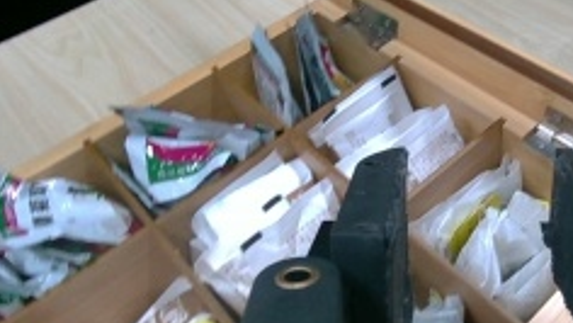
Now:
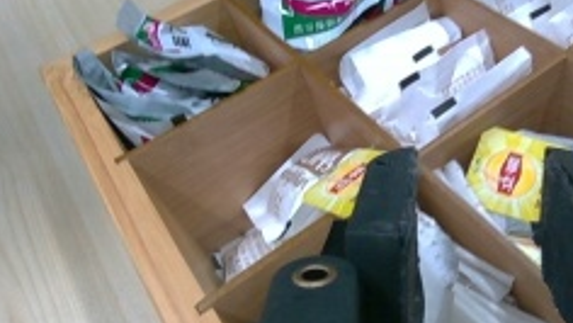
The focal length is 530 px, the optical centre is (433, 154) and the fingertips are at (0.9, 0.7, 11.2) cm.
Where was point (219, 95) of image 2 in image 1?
[74, 265]
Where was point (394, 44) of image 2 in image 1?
[245, 195]
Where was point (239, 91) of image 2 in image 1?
[91, 262]
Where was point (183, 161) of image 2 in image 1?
out of view
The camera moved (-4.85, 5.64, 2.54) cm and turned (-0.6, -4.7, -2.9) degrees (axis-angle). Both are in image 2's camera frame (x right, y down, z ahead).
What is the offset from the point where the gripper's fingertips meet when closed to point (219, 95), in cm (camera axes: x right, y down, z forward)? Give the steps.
Match in image 1: (74, 265)
Lens distortion: small
Corrected for the turn = (74, 265) rotated by (0.6, 4.7, 2.9) degrees = (130, 238)
Parallax in y = 238 - 95 = 143 px
Pixels from centre = 238 - 154 = 84 px
Depth = (focal length * move down - pixels from centre * move ahead) / parallax = (530 * 5.64 - 84 * 2.54) / 143 = (2989.2 - 213.36) / 143 = 2775.84 / 143 = 19.4 cm
Right of the camera = (x - centre x) * depth / focal length = (219 - 433) * 19.4 / 530 = -7.8 cm
Down from the camera = (y - centre y) * depth / focal length = (95 - 154) * 19.4 / 530 = -2.2 cm
From the fingertips = (right, down, depth) - fingertips = (-7.8, -2.2, 19.4) - (0.9, 0.7, 11.2) = (-8.7, -2.9, 8.2) cm
Between the fingers? no
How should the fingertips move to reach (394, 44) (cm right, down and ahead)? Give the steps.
Match in image 1: (245, 195)
Lens distortion: small
Corrected for the turn = (245, 195) rotated by (0.6, 4.7, 2.9) degrees = (291, 180)
Parallax in y = 180 - 44 = 136 px
Pixels from centre = 180 - 154 = 26 px
Depth = (focal length * move down - pixels from centre * move ahead) / parallax = (530 * 5.64 - 26 * 2.54) / 136 = (2989.2 - 66.04) / 136 = 2923.16 / 136 = 21.5 cm
Right of the camera = (x - centre x) * depth / focal length = (394 - 433) * 21.5 / 530 = -1.6 cm
Down from the camera = (y - centre y) * depth / focal length = (44 - 154) * 21.5 / 530 = -4.5 cm
From the fingertips = (right, down, depth) - fingertips = (-1.6, -4.5, 21.5) - (0.9, 0.7, 11.2) = (-2.5, -5.2, 10.3) cm
Between the fingers? no
